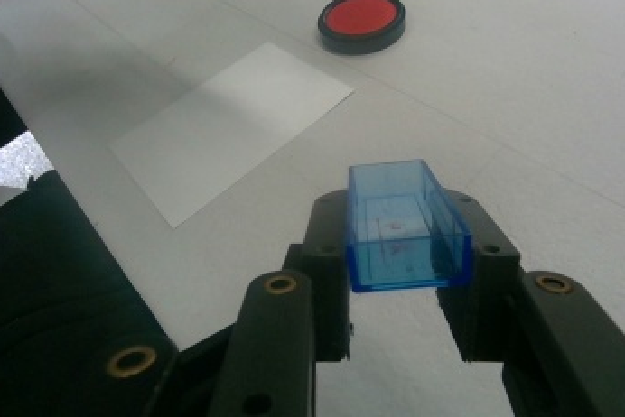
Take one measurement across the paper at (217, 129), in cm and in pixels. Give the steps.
Actual size ≈ 14.4 cm
Edge pixels: (142, 186), (303, 64)
Apparent size = sqrt((303 - 142)^2 + (186 - 64)^2) = 202 px
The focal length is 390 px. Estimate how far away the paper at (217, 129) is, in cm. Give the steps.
Distance = focal length * actual size / apparent size = 390 * 14.4 / 202 = 27.8 cm
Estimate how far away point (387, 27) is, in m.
0.290
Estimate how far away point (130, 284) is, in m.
0.215
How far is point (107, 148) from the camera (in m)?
0.277
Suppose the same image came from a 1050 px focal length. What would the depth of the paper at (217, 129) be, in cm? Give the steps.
Distance = focal length * actual size / apparent size = 1050 * 14.4 / 202 = 74.9 cm
